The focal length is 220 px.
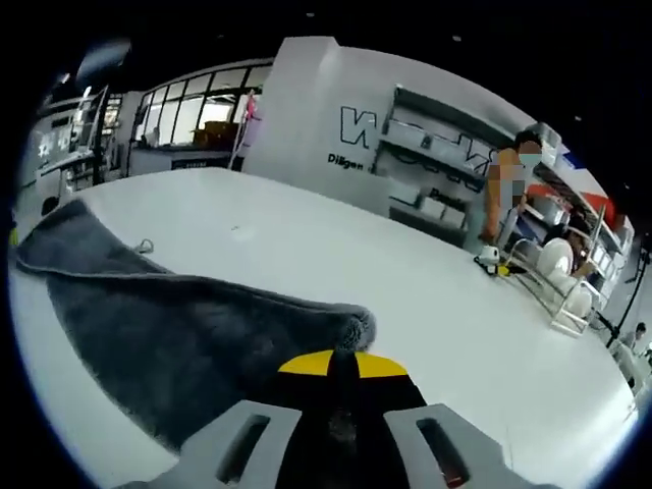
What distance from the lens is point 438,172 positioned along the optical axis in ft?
7.193

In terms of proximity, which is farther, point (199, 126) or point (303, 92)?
point (199, 126)

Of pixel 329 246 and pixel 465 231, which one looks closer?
pixel 329 246

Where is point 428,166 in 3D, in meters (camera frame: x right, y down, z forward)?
(1.049, -1.021, 2.203)

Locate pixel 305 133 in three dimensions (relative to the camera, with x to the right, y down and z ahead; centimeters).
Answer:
(-40.5, -149.7, 236.3)

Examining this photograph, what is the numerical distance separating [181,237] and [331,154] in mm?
2458

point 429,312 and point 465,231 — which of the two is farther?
point 465,231

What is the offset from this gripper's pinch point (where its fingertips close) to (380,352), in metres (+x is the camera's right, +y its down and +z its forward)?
(0.035, 0.051, 0.087)

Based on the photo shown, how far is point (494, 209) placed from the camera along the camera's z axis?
1137 millimetres

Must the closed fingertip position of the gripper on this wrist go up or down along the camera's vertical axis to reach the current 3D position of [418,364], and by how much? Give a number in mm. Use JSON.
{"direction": "down", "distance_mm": 71}

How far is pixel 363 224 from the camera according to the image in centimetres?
67.9

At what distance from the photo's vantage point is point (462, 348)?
0.824 ft

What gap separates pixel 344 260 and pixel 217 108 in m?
4.505

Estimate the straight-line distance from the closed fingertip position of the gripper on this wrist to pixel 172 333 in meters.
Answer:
0.172

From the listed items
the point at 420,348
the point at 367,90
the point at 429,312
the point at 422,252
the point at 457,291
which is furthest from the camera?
the point at 367,90

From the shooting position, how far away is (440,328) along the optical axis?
0.287 m

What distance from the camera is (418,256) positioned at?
0.566 metres

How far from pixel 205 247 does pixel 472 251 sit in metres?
1.544

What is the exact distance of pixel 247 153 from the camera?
8.149 ft

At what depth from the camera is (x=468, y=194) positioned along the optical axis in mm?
2171

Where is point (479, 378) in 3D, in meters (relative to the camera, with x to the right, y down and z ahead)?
(0.183, 0.160, 0.201)

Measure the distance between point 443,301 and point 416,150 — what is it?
1867mm

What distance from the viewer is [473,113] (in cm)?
141.3

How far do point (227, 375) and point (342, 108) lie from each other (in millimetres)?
2782

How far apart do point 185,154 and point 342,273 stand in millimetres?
2435

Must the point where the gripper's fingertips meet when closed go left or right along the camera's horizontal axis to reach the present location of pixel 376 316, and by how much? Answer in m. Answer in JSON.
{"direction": "right", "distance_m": 0.041}

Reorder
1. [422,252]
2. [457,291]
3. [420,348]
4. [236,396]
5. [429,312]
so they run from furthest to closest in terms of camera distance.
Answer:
[422,252], [457,291], [429,312], [420,348], [236,396]
